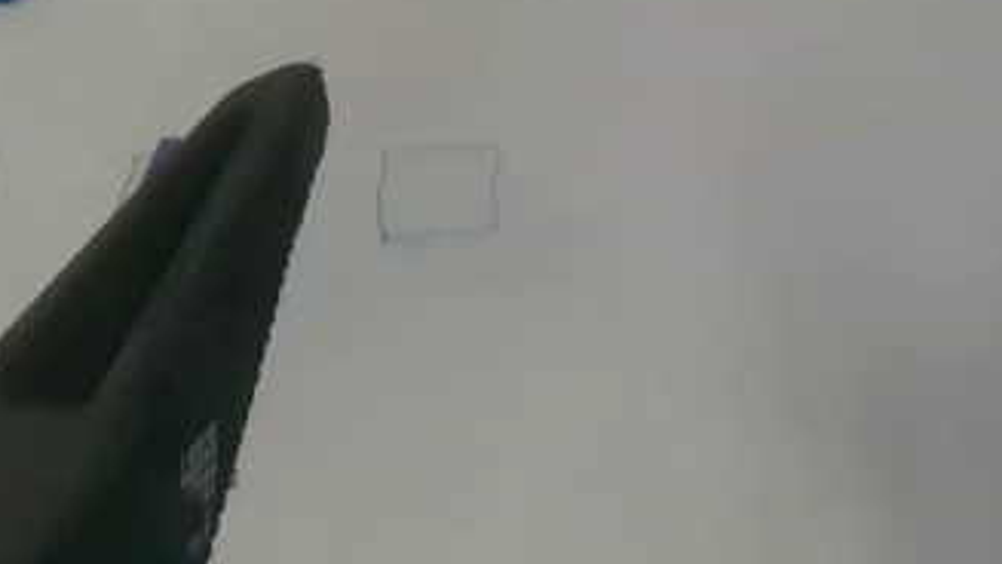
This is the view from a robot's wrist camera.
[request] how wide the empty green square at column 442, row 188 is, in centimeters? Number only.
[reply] 5.0
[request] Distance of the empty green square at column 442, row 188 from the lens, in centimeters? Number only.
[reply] 41.2
